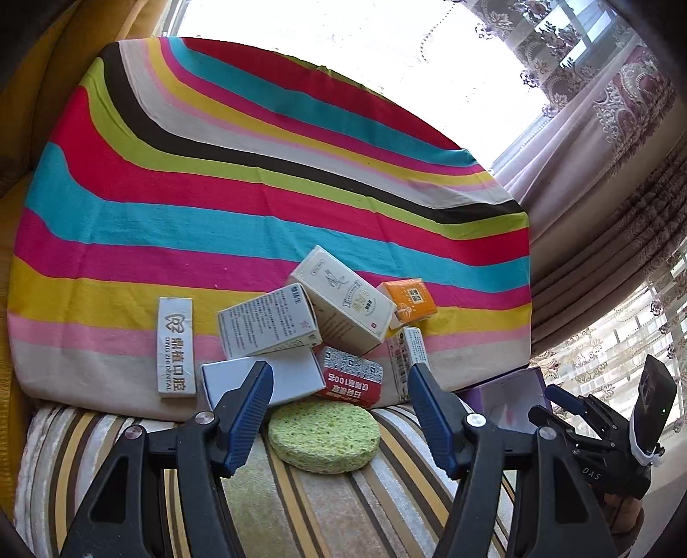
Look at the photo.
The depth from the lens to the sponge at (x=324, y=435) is 15.9 cm.
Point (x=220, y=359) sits 19.6 cm from the camera.
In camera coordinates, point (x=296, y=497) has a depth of 12.0 cm.
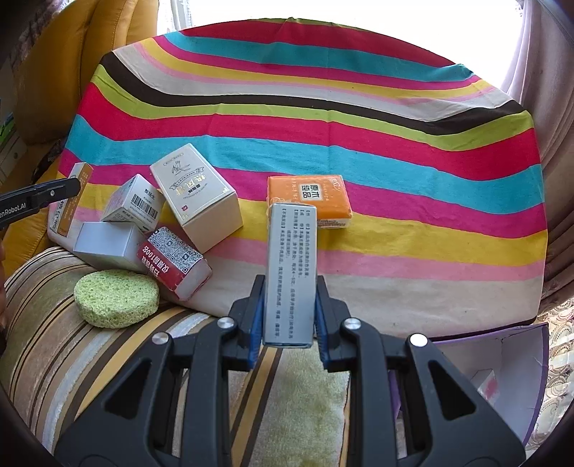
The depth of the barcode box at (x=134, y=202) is 15.5 cm.
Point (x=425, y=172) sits 26.6 cm from the camera.
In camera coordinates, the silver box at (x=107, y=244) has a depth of 14.7 cm.
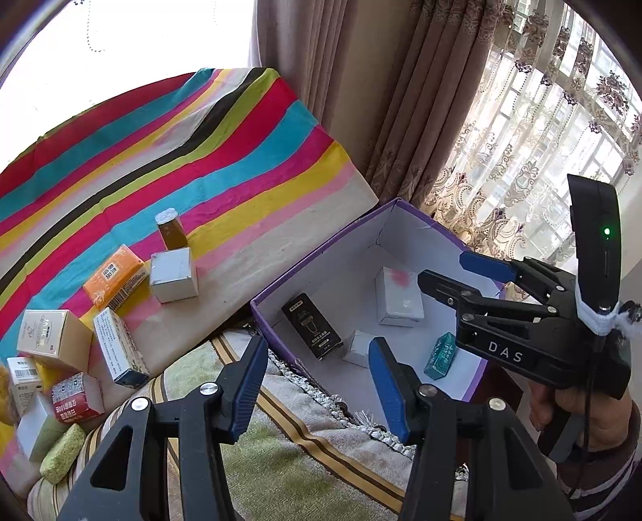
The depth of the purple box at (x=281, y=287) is 26.8 cm.
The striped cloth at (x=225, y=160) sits 38.3 cm from the camera.
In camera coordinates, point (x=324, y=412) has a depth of 14.6 cm.
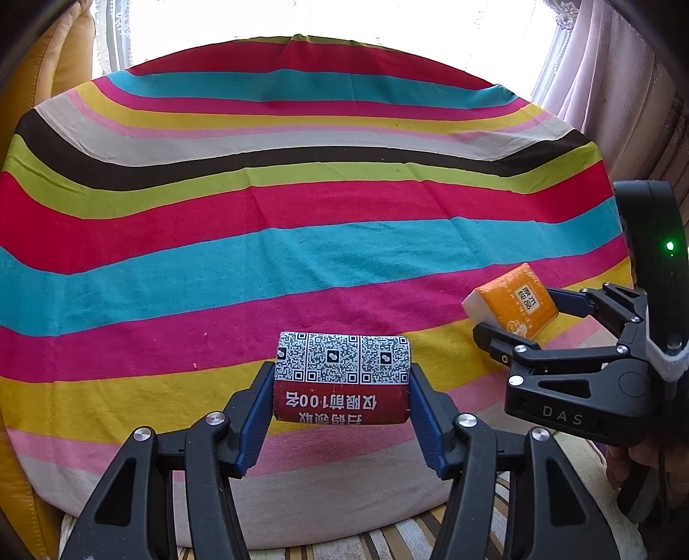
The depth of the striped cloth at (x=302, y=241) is 20.3 cm.
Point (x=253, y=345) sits 15.5 cm from the camera.
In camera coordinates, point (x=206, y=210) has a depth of 21.2 cm.
